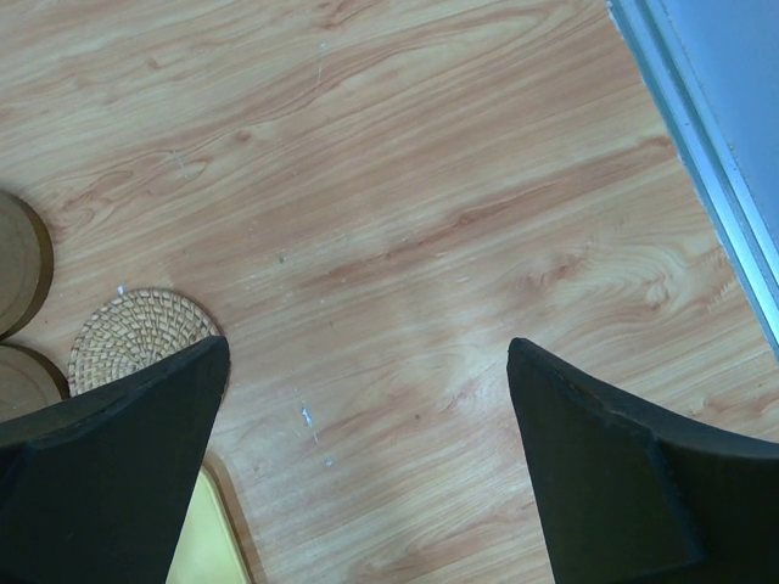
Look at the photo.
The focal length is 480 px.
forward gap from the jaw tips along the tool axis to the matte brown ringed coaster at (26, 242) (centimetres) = 14.2
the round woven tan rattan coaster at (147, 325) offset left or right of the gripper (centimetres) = 15.2 to the left
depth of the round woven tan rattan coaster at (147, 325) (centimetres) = 31.2
